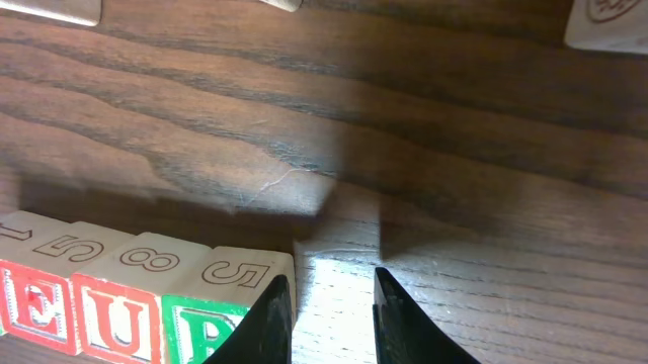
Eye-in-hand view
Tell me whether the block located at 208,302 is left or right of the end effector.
Left
